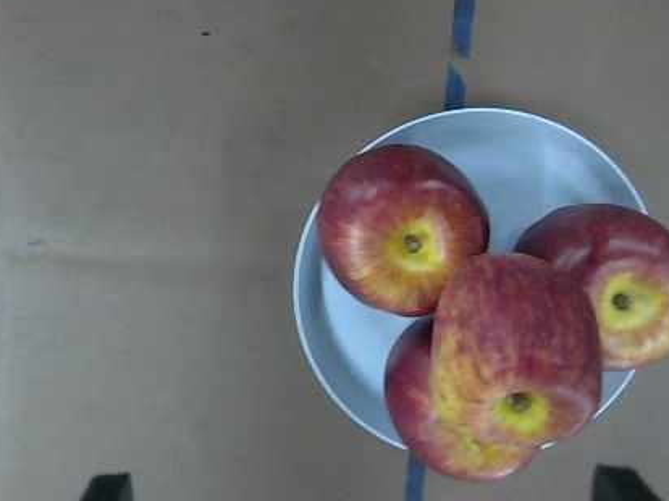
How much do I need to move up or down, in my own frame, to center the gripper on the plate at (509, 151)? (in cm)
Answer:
It's 6.9 centimetres up.
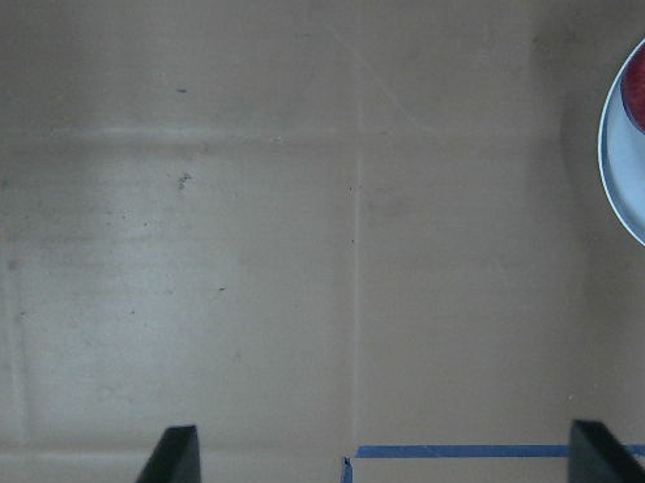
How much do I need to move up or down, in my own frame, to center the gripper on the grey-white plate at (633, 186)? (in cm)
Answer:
It's 5.5 centimetres up.
